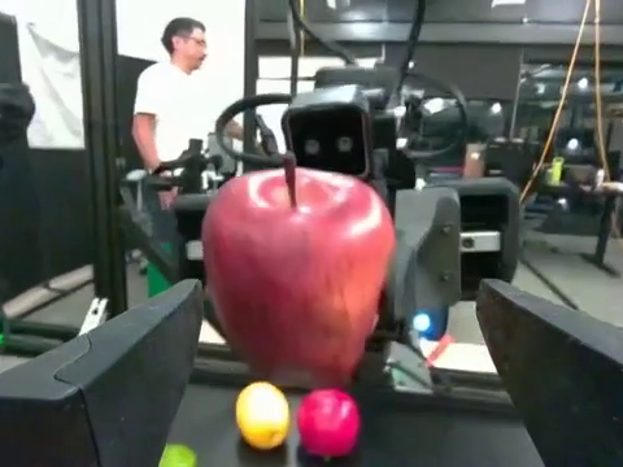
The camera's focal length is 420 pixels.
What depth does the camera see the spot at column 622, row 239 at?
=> ~4.5 metres.
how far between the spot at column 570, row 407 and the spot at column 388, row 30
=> ~4.9 metres.
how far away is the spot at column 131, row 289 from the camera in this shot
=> ~3.0 metres.
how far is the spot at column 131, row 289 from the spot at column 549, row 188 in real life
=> ~3.6 metres.
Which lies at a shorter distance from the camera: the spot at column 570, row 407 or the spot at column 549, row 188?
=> The spot at column 570, row 407.
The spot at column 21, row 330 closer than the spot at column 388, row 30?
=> Yes.
